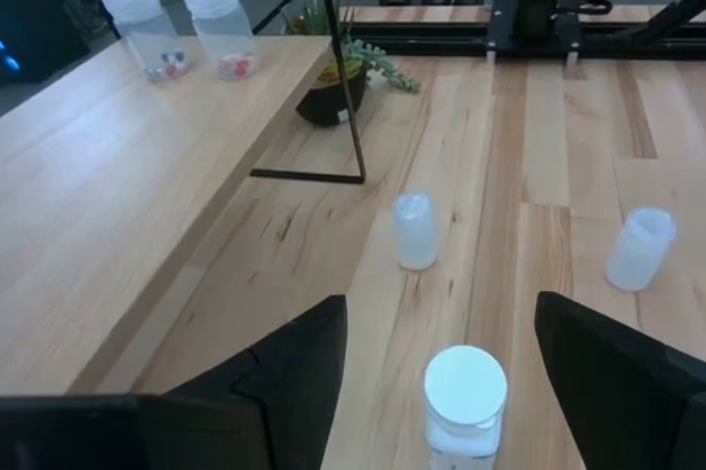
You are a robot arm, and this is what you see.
Operator: In which lateral direction, left or right, does the translucent bottle near x=221, y=21 sit relative to the gripper?
Robot: Left.
Operator: the move, not forward, that aims the claw at the round cap near x=466, y=383? No need to be exact.
Robot: Roughly 20 millimeters right and 77 millimeters down.
Operator: Is the chunky white bottle near x=416, y=233 less than 500 millimeters away from the gripper tips or not? (yes/no)
Robot: yes
